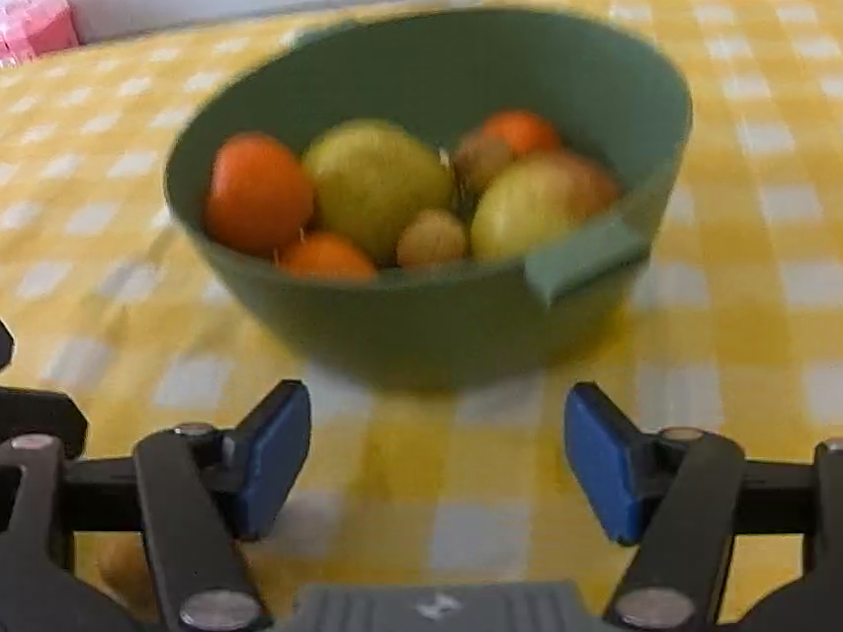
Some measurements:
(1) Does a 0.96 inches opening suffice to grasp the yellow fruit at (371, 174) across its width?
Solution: no
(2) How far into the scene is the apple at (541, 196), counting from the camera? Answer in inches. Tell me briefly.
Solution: Depth: 9.8 inches.
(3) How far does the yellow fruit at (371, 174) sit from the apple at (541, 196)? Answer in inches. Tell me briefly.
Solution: About 2.6 inches, straight-line.
